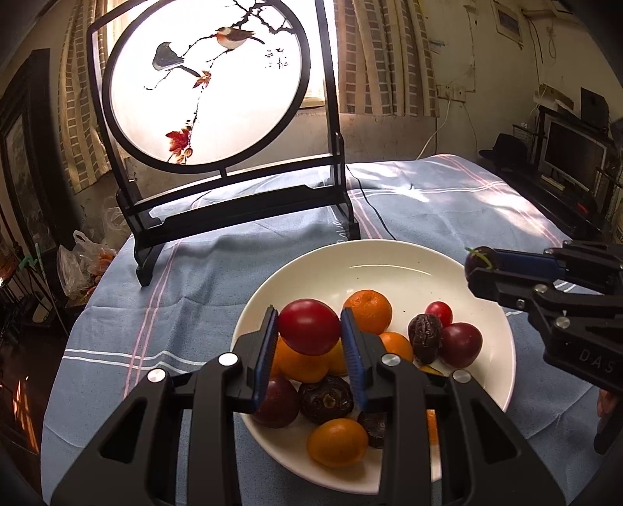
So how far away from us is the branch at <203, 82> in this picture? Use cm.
23.1 cm
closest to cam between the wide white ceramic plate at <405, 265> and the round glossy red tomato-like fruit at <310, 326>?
the round glossy red tomato-like fruit
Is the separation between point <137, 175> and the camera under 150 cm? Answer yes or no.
yes
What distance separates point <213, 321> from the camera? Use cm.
25.0 cm
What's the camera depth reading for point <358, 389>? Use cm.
7.2 cm
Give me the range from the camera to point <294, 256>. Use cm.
33.0 cm
